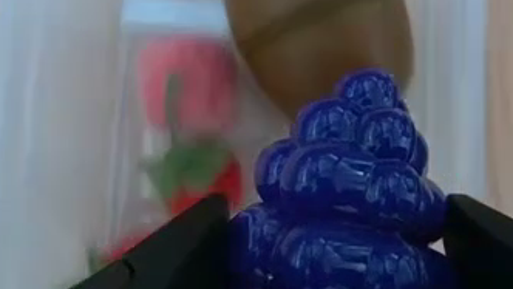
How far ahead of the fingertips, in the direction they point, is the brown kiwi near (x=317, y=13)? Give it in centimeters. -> 4.0
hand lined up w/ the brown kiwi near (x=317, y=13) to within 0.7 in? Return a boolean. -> false
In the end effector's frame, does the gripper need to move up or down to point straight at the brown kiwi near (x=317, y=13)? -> up
